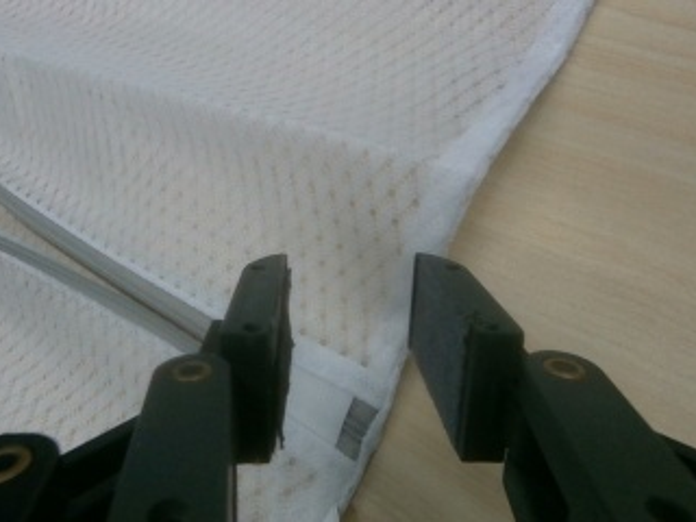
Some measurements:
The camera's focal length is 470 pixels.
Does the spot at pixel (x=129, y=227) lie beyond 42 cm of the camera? no
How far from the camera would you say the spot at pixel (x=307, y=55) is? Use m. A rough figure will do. I'd estimate 0.19 m.
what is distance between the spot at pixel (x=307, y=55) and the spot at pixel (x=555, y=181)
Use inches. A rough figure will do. Straight line: 4 in.
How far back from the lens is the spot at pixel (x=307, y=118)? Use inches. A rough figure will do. About 7 in.
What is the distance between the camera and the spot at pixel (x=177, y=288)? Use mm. Depth: 169 mm.
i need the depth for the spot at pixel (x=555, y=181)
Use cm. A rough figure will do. Close to 15 cm.
